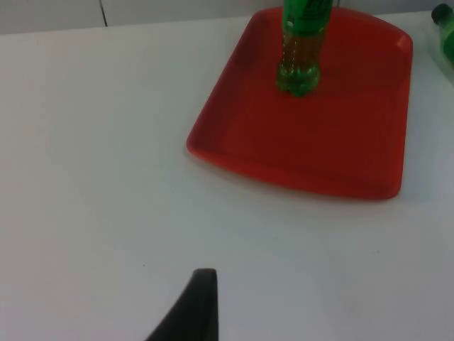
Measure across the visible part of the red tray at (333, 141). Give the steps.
Actual size ≈ 25.8 cm
Opposite edges: (216, 84), (406, 111)
Apparent size = √((406 − 216)² + (111 − 84)²) = 192 px
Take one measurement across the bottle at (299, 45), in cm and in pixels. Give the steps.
Actual size ≈ 4.9 cm
Opposite edges: (282, 44), (320, 48)
Apparent size = √((320 − 282)² + (48 − 44)²) = 38 px
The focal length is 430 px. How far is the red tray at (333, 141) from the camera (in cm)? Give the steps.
Depth = focal length × actual size / apparent size = 430 × 25.8 / 192 = 57.8 cm
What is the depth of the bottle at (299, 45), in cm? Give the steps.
Depth = focal length × actual size / apparent size = 430 × 4.9 / 38 = 55.4 cm
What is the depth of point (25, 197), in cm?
49.6
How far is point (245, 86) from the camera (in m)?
0.620
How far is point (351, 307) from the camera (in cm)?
41.5
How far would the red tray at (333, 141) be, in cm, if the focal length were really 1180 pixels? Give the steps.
Depth = focal length × actual size / apparent size = 1180 × 25.8 / 192 = 158.6 cm
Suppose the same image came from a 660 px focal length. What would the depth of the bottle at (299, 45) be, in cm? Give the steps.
Depth = focal length × actual size / apparent size = 660 × 4.9 / 38 = 85.1 cm
